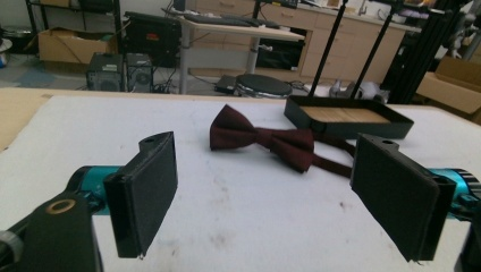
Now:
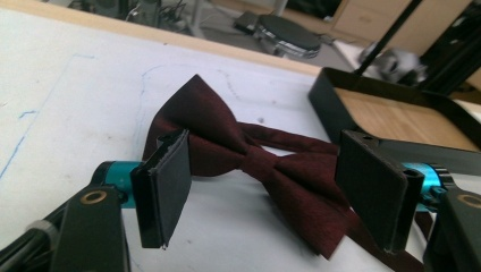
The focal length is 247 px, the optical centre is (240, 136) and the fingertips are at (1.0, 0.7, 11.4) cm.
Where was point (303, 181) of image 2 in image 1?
[286, 140]
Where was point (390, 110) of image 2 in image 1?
[336, 112]
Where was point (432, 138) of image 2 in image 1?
[359, 120]
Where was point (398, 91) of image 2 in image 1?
[340, 101]
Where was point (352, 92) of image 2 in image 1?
[311, 107]
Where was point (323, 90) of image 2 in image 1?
[291, 107]
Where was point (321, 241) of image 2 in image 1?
[302, 165]
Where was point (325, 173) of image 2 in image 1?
[296, 135]
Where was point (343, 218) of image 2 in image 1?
[310, 154]
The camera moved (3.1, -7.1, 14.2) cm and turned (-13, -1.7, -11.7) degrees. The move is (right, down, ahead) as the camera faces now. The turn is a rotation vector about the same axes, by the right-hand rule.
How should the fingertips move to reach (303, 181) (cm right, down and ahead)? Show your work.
Match in image 1: (286, 140)
Lens distortion: small
Corrected for the turn = (286, 140) rotated by (13, 1.7, 11.7) degrees = (299, 94)
Parallax in y = 94 - 181 = -87 px
Pixels from centre = 94 - 136 = -42 px
Depth = (focal length * move down - pixels from centre * move ahead) / parallax = (247 * (-7.1) - (-42) * 14.2) / (-87) = (-1753.7 - (-596.4)) / (-87) = -1157.3 / (-87) = 13.3 cm
Right of the camera = (x - centre x) * depth / focal length = (303 - 240) * 13.3 / 247 = 3.4 cm
Down from the camera = (y - centre y) * depth / focal length = (181 - 136) * 13.3 / 247 = 2.4 cm
From the fingertips = (right, down, depth) - fingertips = (3.4, 2.4, 13.3) - (1.0, 0.7, 11.4) = (2.4, 1.7, 1.9) cm
Between the fingers? no
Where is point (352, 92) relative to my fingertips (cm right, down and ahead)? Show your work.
Match in image 1: (311, 107)
Lens distortion: small
Corrected for the turn = (311, 107) rotated by (13, 1.7, 11.7) degrees = (333, 65)
Parallax in y = 65 - 92 = -27 px
Pixels from centre = 65 - 136 = -71 px
Depth = (focal length * move down - pixels from centre * move ahead) / parallax = (247 * (-7.1) - (-71) * 14.2) / (-27) = (-1753.7 - (-1008.2)) / (-27) = -745.5 / (-27) = 27.6 cm
Right of the camera = (x - centre x) * depth / focal length = (352 - 240) * 27.6 / 247 = 12.5 cm
Down from the camera = (y - centre y) * depth / focal length = (92 - 136) * 27.6 / 247 = -4.9 cm
From the fingertips = (right, down, depth) - fingertips = (12.5, -4.9, 27.6) - (1.0, 0.7, 11.4) = (11.5, -5.6, 16.2) cm
Between the fingers? no
